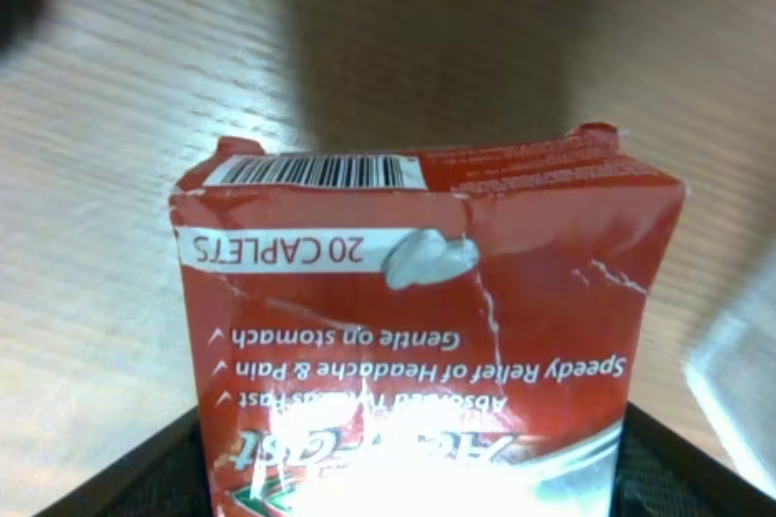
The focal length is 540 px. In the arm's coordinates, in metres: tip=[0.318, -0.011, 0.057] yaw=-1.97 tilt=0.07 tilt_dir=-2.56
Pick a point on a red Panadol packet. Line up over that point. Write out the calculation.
Red Panadol packet: at (417, 283)
Going straight down, the gripper lands at: (395, 427)
Error right in the picture ≈ 0.002 m
Error up in the picture ≈ 0.038 m
Picture right, in the arm's axes = (cos(yaw), sin(yaw)) = (cos(-1.97), sin(-1.97)) = (-0.389, -0.921)
Picture up, in the arm's axes = (-sin(yaw), cos(yaw)) = (0.921, -0.389)
Move = error right · picture right + error up · picture up = 0.002 · (-0.389, -0.921) + 0.038 · (0.921, -0.389) = (0.034, -0.017) m
Goal = tip + move = (0.318, -0.011) + (0.034, -0.017) = (0.352, -0.028) m
Distance to move = √(0.034² + (-0.017)²) = 0.038 m
Lined up already (within 0.02 m)? 0.038 ≥ 0.02, so no
